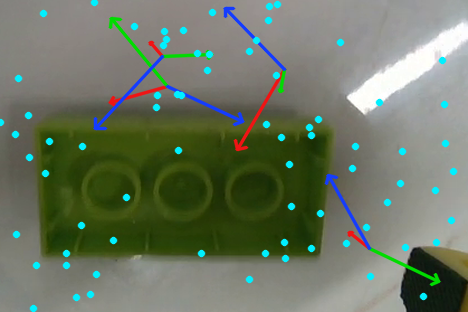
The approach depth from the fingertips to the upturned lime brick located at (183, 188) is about 1.4 cm.
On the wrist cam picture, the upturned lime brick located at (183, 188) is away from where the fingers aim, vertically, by 1.1 cm up.
